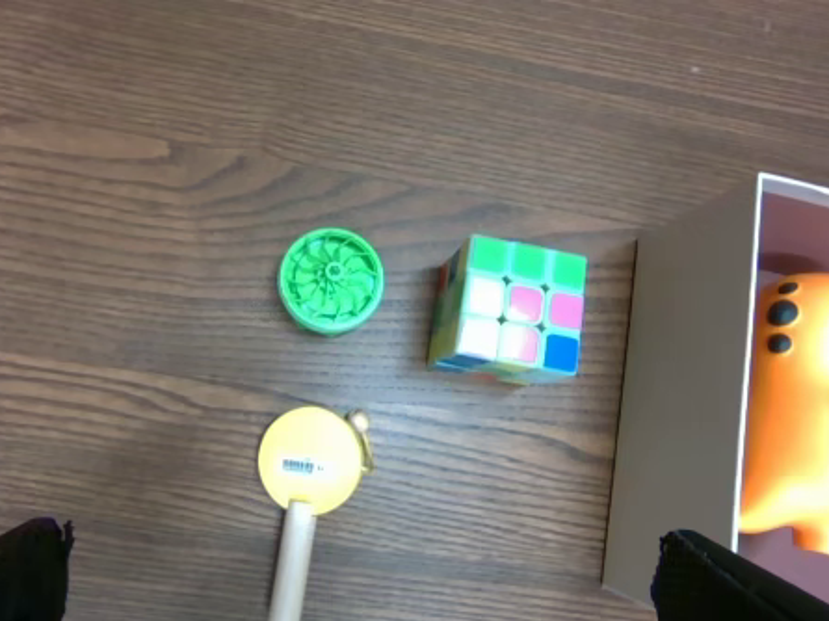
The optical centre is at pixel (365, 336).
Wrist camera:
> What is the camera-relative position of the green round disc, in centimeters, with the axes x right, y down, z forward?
(-1.6, -3.3, 29.5)
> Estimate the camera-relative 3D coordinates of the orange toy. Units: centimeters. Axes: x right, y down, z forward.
(20.7, 3.8, 27.1)
